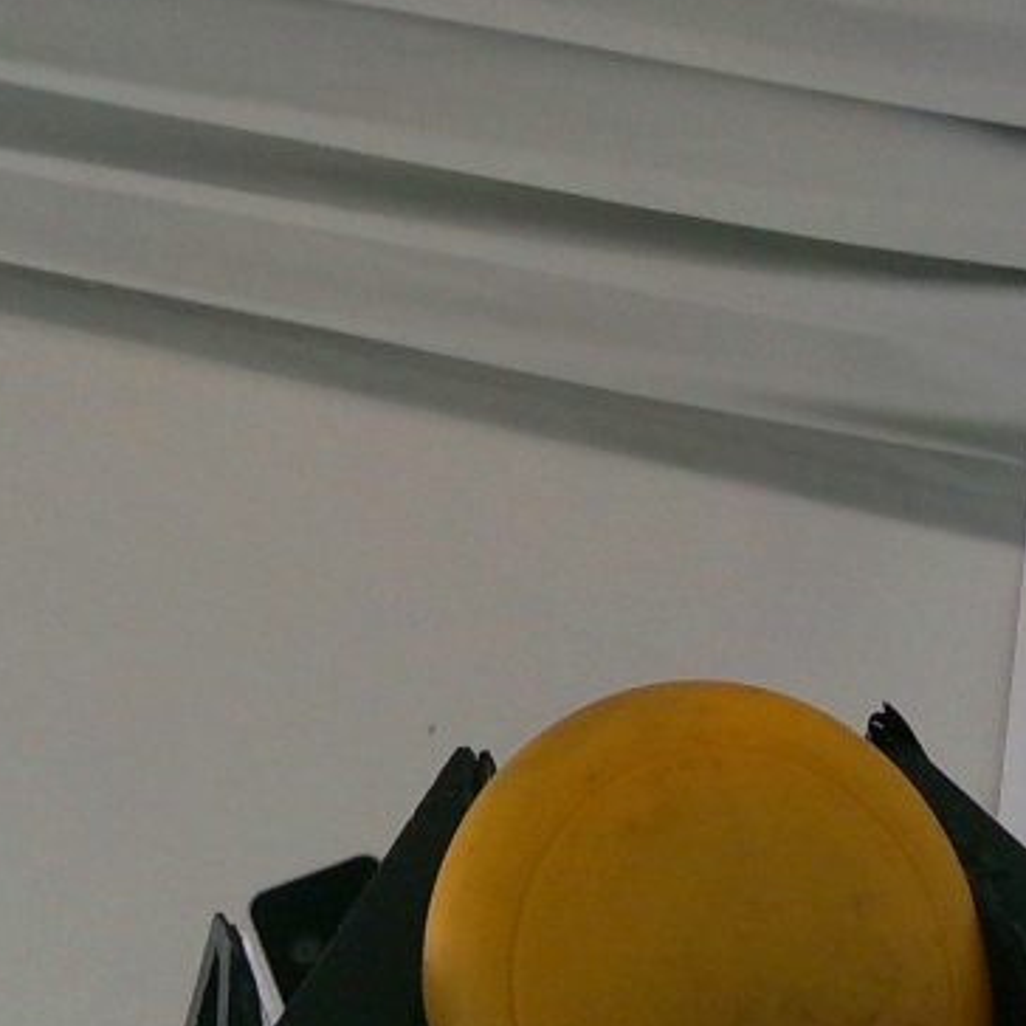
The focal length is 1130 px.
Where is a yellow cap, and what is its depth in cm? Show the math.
Location: (700, 959)
Opposite edges: (429, 927), (976, 927)
Size in the image = 976 - 429 = 547 px
True size ≈ 3.5 cm
Depth = focal length × true size / size in the image = 1130 × 3.5 / 547 = 7.2 cm
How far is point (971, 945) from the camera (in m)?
0.072
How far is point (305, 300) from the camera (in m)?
0.848
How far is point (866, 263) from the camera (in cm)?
68.0
